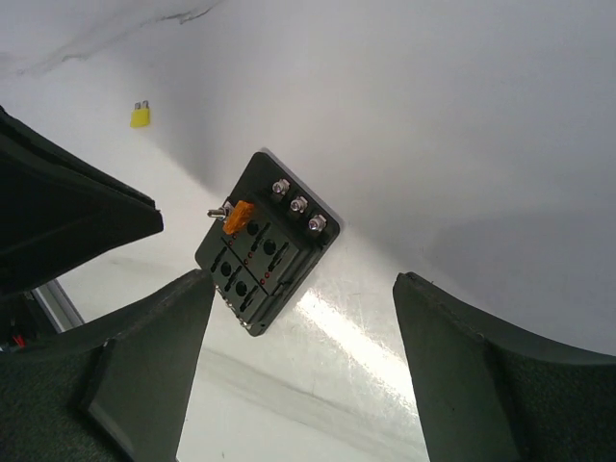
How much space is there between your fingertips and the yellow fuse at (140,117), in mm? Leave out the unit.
217
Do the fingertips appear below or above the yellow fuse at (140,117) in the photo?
below
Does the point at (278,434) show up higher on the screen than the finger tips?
no
